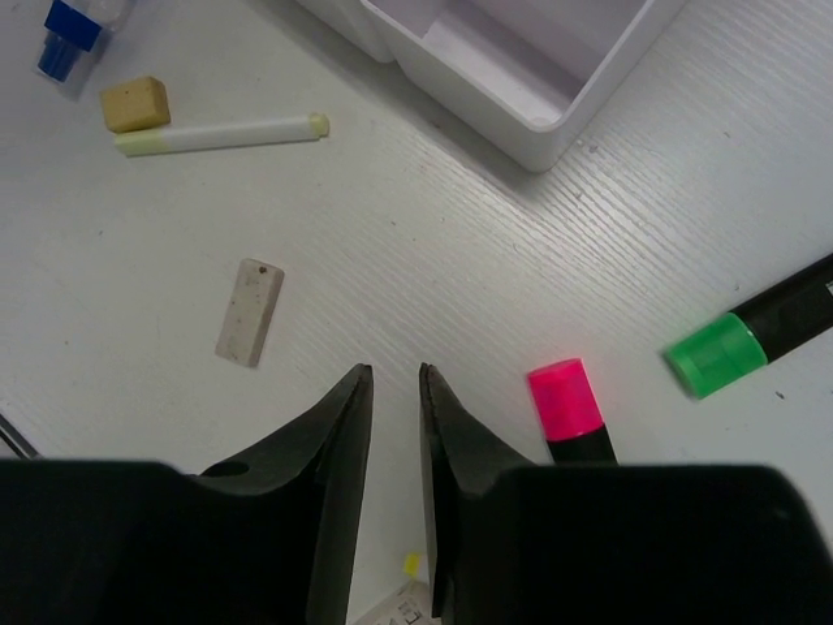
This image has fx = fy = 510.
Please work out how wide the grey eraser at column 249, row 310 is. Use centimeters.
2.3
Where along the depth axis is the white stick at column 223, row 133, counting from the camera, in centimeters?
27.3
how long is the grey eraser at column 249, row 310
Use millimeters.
54
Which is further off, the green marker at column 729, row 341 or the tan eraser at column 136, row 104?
tan eraser
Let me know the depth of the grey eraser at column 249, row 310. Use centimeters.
26.5
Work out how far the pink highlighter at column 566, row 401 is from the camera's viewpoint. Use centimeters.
23.1
